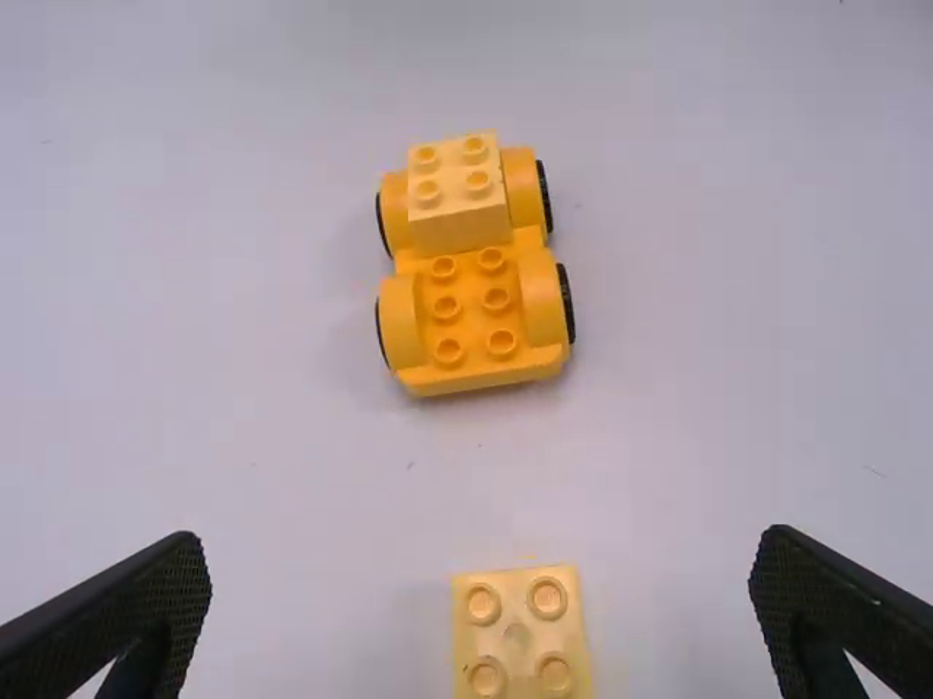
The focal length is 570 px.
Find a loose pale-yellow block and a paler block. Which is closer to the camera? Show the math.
Loose pale-yellow block: at (518, 635), depth ~ 13.3 cm
Paler block: at (459, 219), depth ~ 17.7 cm
Comparison: 13.3 < 17.7
Closer: loose pale-yellow block
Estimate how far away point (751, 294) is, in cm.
19.0
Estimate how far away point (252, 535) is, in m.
0.18
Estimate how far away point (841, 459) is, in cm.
16.0
